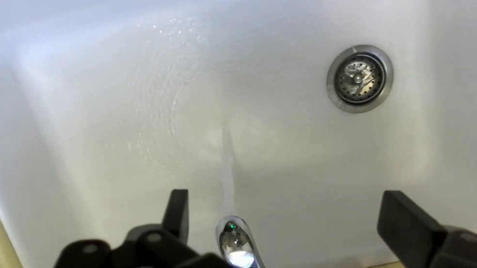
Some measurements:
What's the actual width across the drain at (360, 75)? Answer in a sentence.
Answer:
The real width of the drain at (360, 75) is roughly 11.0 centimetres.
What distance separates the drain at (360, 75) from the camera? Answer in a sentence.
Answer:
The range from the camera to the drain at (360, 75) is 59.7 centimetres.
